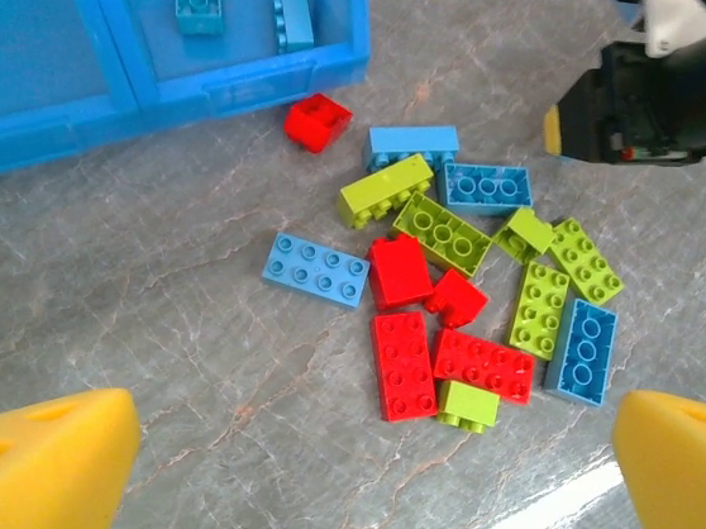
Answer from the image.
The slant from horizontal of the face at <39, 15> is 1 degree.
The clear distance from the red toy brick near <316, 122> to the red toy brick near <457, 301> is 0.12 m.
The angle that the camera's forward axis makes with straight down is 17 degrees.
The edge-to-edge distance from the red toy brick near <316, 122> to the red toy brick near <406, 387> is 0.12 m.
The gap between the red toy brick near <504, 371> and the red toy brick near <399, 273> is 0.02 m.
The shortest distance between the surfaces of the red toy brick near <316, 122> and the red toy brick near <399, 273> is 0.08 m.
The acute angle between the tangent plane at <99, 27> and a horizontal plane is 60 degrees.
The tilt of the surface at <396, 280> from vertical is 89 degrees.
